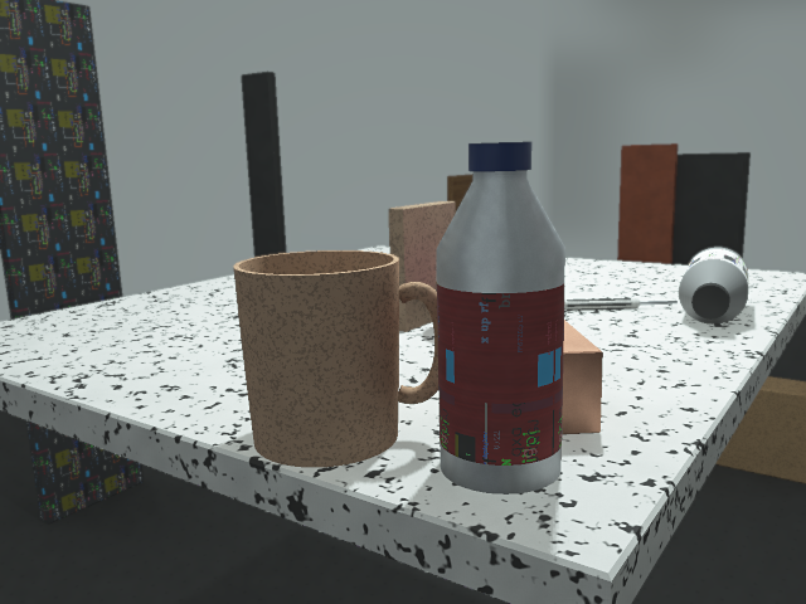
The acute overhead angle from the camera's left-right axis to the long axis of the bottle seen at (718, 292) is 64°.
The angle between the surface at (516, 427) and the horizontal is 90°.
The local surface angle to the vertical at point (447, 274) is 0°.
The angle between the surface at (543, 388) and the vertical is 0°.
